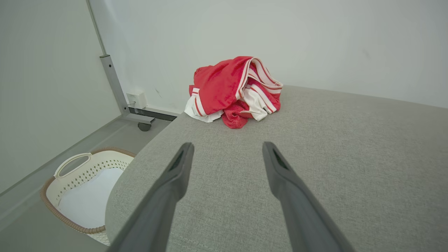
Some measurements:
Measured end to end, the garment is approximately 8 inches.
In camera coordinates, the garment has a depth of 13 inches.
